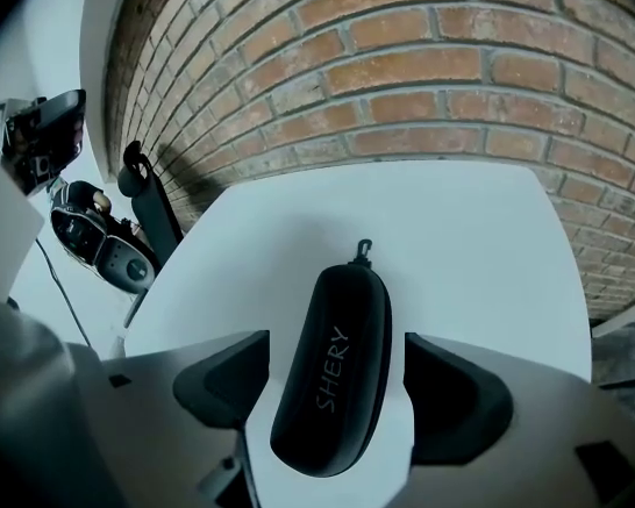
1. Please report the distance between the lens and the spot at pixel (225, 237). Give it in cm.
37.8 cm.
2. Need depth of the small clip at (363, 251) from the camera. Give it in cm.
21.8 cm.
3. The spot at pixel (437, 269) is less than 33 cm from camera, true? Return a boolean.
True
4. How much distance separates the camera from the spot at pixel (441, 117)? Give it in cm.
19.1 cm.
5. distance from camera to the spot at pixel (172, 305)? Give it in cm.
32.9 cm.
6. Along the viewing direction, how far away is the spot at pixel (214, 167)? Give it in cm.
52.9 cm.
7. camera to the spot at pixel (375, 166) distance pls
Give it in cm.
30.2 cm.
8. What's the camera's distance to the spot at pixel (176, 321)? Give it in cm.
29.6 cm.
